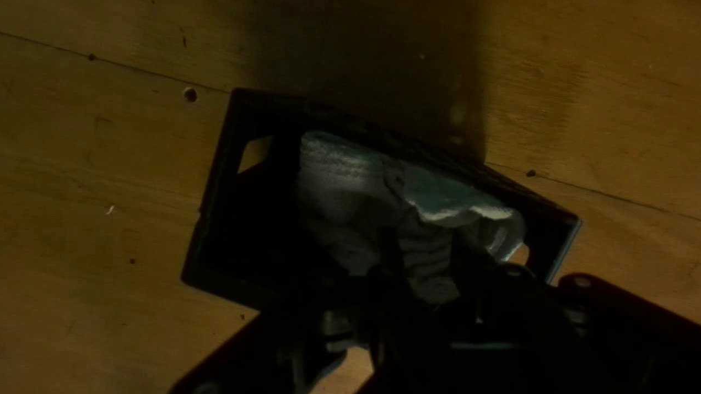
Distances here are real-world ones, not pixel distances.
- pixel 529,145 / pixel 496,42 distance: 7.0 cm
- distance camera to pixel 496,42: 25.6 cm
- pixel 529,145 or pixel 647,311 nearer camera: pixel 647,311
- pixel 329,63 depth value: 26.6 cm
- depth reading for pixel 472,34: 25.5 cm
